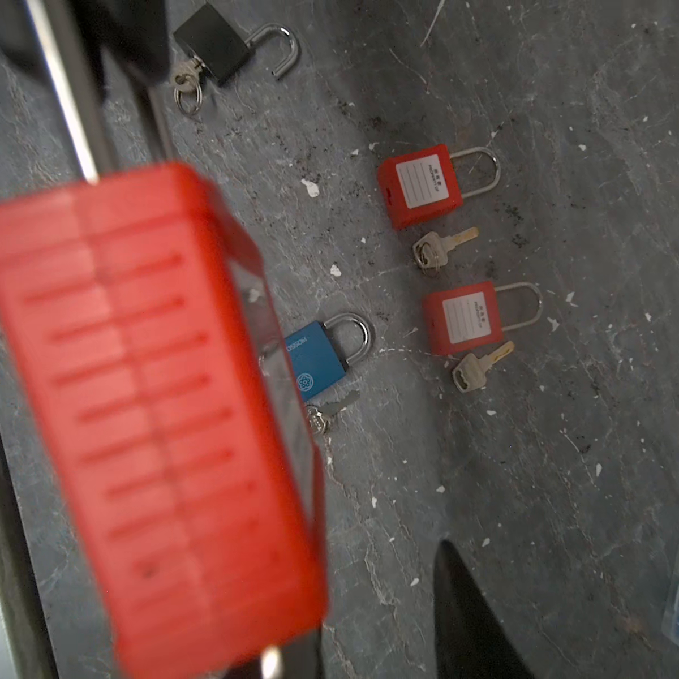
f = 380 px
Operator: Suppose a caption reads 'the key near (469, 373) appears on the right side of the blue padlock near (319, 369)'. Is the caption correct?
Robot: yes
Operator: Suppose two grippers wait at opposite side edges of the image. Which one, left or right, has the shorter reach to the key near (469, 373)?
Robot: right
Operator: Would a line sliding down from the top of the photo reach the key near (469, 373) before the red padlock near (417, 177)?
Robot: no
